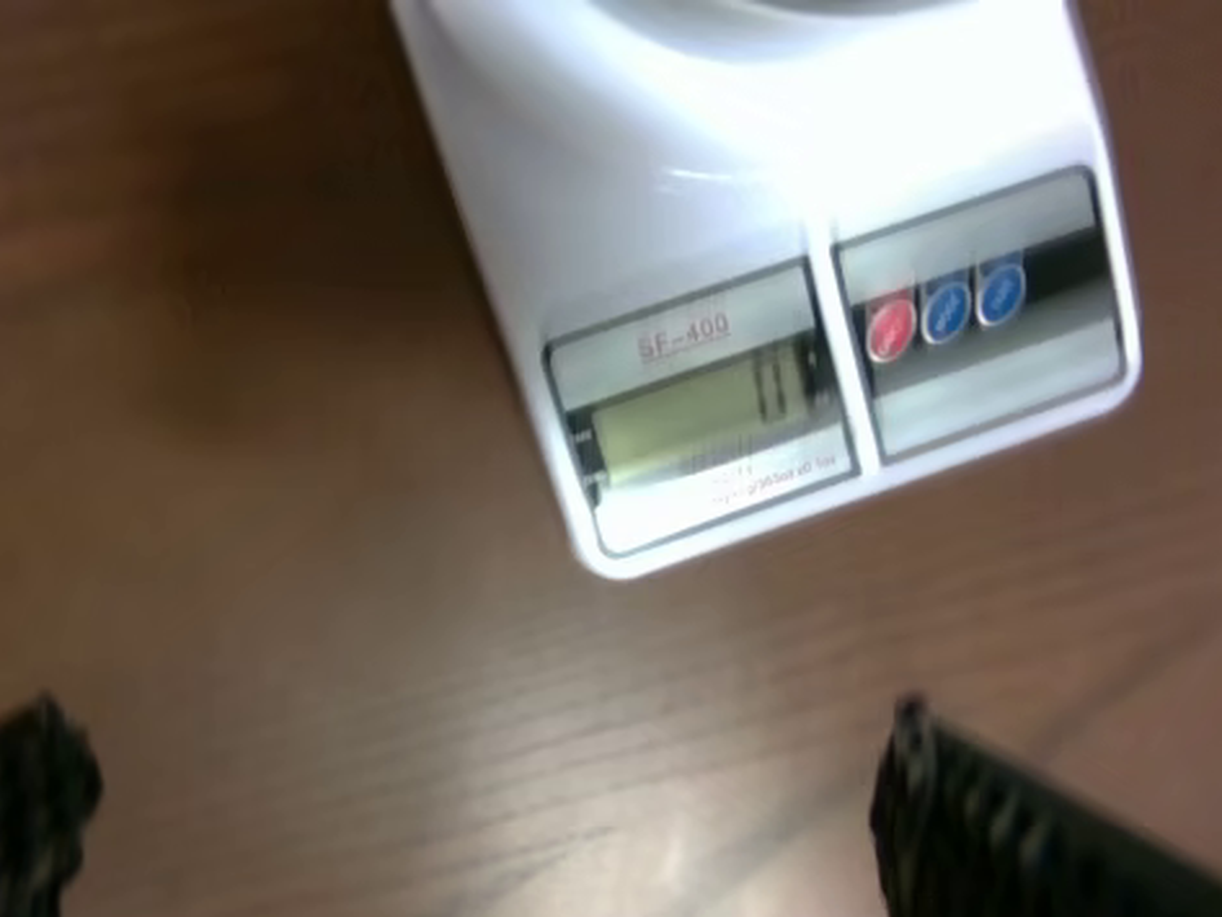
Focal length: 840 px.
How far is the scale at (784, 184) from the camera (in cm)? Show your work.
True span: about 15.4 cm
Opposite edges: (491, 297), (1094, 96)
Span in pixels = sqrt((1094 - 491)^2 + (297 - 96)^2) = 636 px
Depth = focal length * true span / span in pixels = 840 * 15.4 / 636 = 20.3 cm
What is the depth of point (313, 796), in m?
0.222
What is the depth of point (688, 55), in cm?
17.7
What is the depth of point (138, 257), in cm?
21.4
